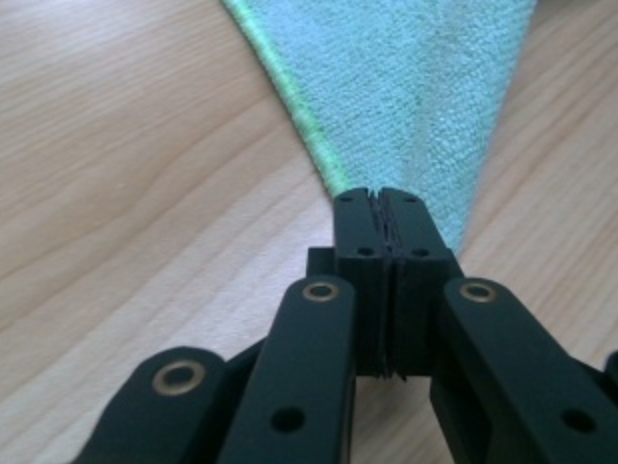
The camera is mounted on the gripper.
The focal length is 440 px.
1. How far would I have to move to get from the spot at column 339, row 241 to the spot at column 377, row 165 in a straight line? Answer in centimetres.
4.0 centimetres
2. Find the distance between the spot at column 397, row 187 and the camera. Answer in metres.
0.113 metres
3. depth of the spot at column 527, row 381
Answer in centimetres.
5.2 centimetres
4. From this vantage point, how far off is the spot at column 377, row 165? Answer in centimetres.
11.7 centimetres
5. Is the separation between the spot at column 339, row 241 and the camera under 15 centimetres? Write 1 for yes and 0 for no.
1
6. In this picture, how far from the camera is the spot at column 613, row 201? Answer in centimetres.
12.3 centimetres
